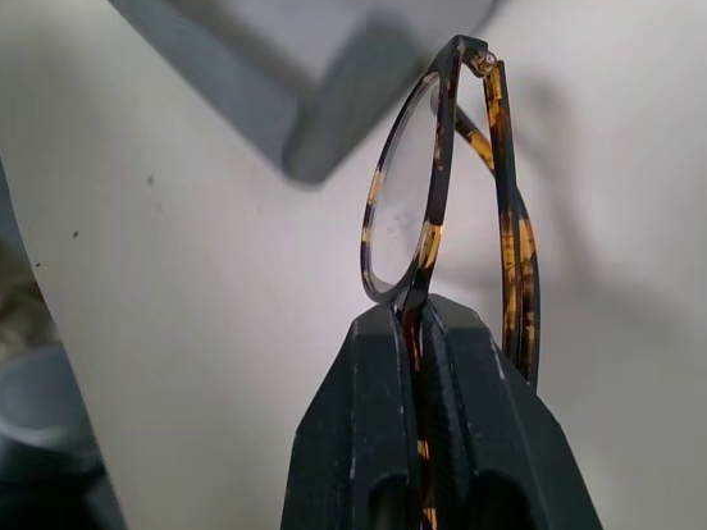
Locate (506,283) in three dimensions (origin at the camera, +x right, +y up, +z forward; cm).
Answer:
(3.6, -0.4, 11.8)

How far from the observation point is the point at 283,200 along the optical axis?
6.87 inches

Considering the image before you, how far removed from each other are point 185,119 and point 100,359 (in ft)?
0.321

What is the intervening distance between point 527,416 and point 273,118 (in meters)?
0.151

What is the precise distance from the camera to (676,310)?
0.122 m

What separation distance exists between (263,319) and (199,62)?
0.117m

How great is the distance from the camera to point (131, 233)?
7.72 inches

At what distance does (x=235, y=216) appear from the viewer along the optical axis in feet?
0.590

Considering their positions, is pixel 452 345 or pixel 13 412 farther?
pixel 13 412

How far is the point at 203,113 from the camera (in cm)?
20.1

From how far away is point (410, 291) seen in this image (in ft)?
0.311

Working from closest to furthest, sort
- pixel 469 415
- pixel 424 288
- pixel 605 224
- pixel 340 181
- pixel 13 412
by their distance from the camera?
1. pixel 469 415
2. pixel 424 288
3. pixel 605 224
4. pixel 340 181
5. pixel 13 412

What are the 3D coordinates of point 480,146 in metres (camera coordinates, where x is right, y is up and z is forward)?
(0.038, 0.035, 0.149)

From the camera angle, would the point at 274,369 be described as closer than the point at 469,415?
No

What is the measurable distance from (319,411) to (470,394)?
0.020 meters

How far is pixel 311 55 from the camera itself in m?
0.190

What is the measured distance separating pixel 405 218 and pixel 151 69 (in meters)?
0.153

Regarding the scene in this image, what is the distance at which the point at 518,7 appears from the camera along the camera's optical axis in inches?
6.59

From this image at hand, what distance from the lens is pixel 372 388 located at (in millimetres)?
68

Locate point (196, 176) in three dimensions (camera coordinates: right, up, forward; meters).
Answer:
(-0.059, 0.033, 0.193)

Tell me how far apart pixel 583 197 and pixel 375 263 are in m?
0.061

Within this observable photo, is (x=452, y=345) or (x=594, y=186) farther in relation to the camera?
(x=594, y=186)

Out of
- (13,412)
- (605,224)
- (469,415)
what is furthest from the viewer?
(13,412)
